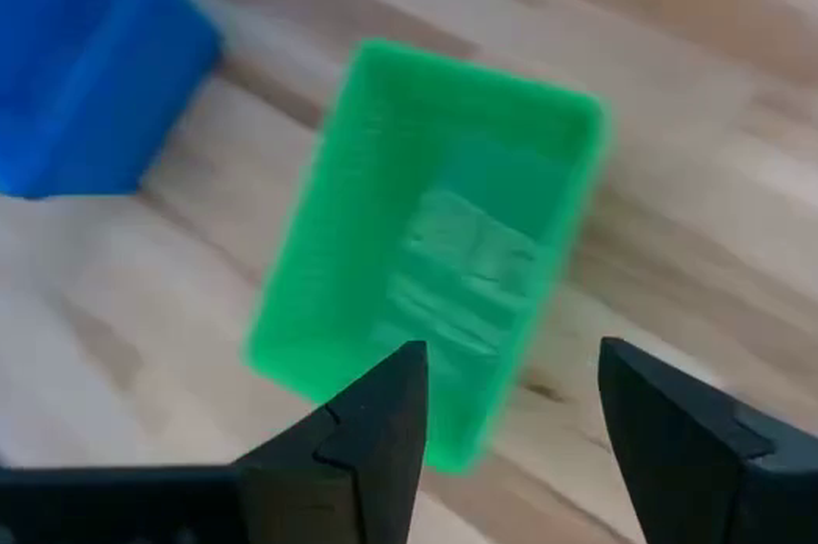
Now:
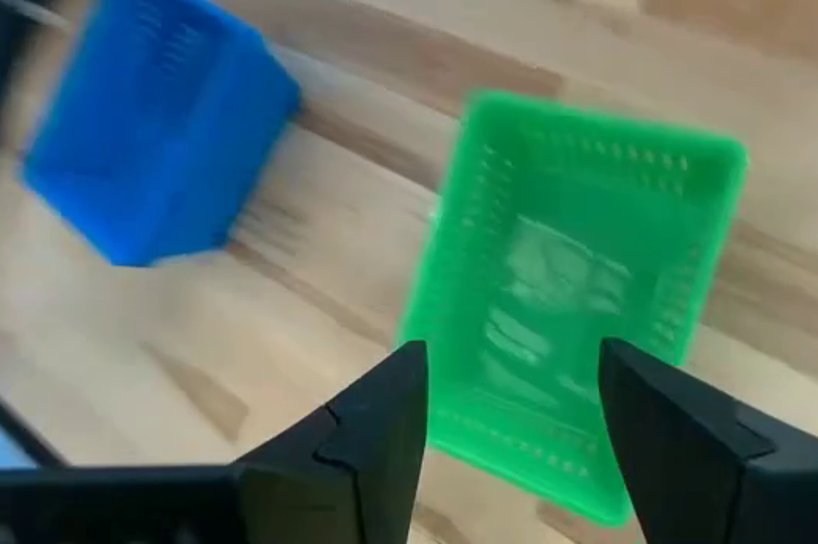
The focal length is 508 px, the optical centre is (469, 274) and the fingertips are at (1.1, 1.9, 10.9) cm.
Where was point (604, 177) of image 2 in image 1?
[491, 135]
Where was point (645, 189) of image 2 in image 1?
[528, 149]
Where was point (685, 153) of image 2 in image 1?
[551, 110]
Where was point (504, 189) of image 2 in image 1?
[401, 146]
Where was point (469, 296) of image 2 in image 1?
[363, 248]
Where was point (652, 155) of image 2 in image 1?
[525, 112]
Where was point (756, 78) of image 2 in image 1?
[646, 54]
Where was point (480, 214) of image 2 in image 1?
[373, 167]
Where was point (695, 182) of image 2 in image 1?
[566, 141]
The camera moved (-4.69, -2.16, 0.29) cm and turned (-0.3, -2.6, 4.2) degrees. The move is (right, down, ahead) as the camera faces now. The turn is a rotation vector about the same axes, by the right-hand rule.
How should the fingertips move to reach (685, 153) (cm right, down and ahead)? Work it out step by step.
In image 1: (551, 110)
Lens distortion: small
With the camera's turn undone = (551, 110) rotated by (0.3, 2.6, -4.2) degrees = (562, 99)
Parallax in x = 562 - 685 = -123 px
Pixels from centre = 562 - 469 = 93 px
Depth = (focal length · move right - pixels from centre · move ahead) / parallax = (508 · (-4.69) - 93 · 0.29) / (-123) = (-2382.52 - 26.97) / (-123) = -2409.49 / (-123) = 19.6 cm
Right of the camera = (x - centre x) · depth / focal length = (685 - 469) · 19.6 / 508 = 8.3 cm
Down from the camera = (y - centre y) · depth / focal length = (153 - 274) · 19.6 / 508 = -4.7 cm
Offset = (right, down, depth) - fingertips = (8.3, -4.7, 19.6) - (1.1, 1.9, 10.9) = (7.2, -6.6, 8.7) cm
Between the fingers? no
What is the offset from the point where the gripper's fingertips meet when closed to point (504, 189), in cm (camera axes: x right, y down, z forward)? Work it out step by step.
In image 1: (401, 146)
Lens distortion: small
With the camera's turn undone = (401, 146) rotated by (0.3, 2.6, -4.2) degrees = (415, 148)
Parallax in x = 415 - 504 = -89 px
Pixels from centre = 415 - 469 = -54 px
Depth = (focal length · move right - pixels from centre · move ahead) / parallax = (508 · (-4.69) - (-54) · 0.29) / (-89) = (-2382.52 - (-15.66)) / (-89) = -2366.86 / (-89) = 26.6 cm
Right of the camera = (x - centre x) · depth / focal length = (504 - 469) · 26.6 / 508 = 1.8 cm
Down from the camera = (y - centre y) · depth / focal length = (189 - 274) · 26.6 / 508 = -4.5 cm
Offset = (right, down, depth) - fingertips = (1.8, -4.5, 26.6) - (1.1, 1.9, 10.9) = (0.7, -6.4, 15.7) cm
Between the fingers? no
